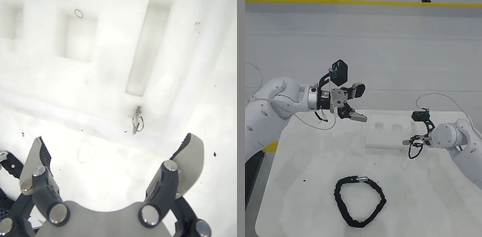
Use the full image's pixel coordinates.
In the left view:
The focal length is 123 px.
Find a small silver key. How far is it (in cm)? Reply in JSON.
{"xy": [137, 122], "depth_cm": 15.2}
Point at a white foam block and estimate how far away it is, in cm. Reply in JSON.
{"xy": [33, 84], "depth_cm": 16.4}
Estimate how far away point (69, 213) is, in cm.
5.7
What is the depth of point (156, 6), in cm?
11.1
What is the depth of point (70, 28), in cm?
13.7
